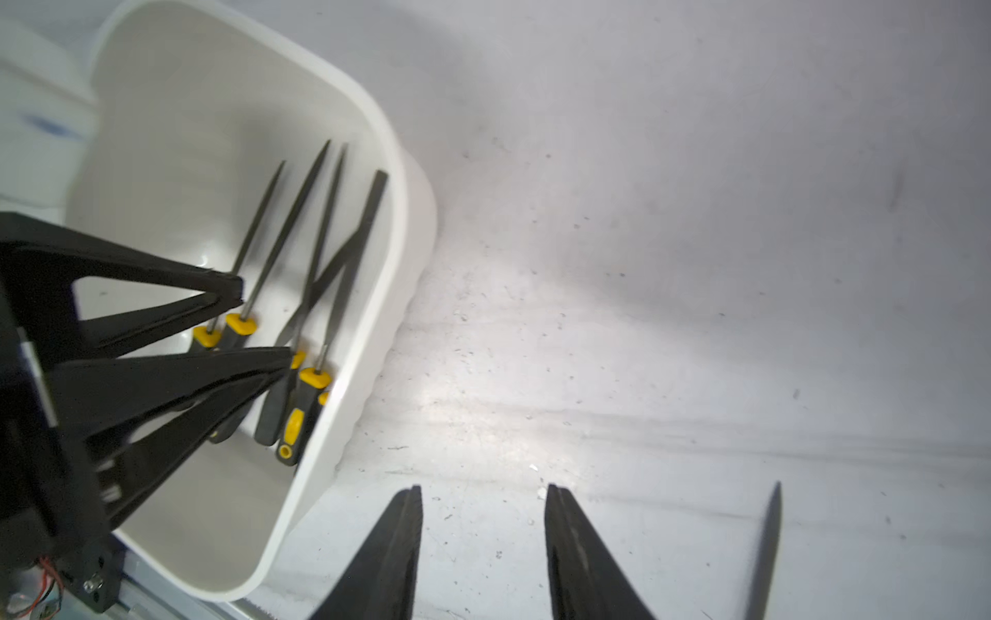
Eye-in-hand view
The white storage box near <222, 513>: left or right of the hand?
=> I'm going with left.
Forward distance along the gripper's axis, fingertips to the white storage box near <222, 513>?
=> Approximately 2.8in.
